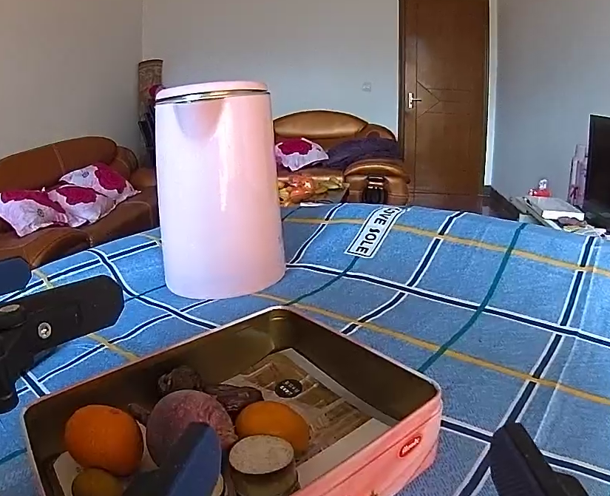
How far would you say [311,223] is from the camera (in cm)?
57.6

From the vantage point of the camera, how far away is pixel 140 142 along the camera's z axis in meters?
4.257

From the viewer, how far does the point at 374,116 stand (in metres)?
4.216

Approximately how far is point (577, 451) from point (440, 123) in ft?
14.370

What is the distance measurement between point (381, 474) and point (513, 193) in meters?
3.856

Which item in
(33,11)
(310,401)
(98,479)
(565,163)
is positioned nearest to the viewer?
(98,479)

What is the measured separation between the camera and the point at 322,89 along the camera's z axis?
4.178 m

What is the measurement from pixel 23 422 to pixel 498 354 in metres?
0.334

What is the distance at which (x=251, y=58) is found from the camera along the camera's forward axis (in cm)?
415.6

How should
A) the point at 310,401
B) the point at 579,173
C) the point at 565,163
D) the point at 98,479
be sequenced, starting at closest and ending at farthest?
the point at 98,479, the point at 310,401, the point at 579,173, the point at 565,163

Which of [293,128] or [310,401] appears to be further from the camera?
[293,128]

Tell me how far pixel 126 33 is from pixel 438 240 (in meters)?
4.495

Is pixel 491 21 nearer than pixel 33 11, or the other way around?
pixel 33 11

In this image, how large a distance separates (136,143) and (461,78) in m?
3.213

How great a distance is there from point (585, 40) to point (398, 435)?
2.778 m

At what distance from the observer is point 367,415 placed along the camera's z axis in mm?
268

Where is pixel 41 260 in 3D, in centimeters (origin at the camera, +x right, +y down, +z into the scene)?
(-119.2, 1.8, 180.3)

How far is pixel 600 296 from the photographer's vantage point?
34.9cm

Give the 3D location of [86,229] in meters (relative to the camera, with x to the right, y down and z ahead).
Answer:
(-1.177, -0.129, 2.257)

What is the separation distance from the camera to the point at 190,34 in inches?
163.18

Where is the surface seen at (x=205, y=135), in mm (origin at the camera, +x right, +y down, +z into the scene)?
(-94, -107, 413)

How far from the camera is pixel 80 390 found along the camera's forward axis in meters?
0.239

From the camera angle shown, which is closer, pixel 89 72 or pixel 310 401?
pixel 310 401
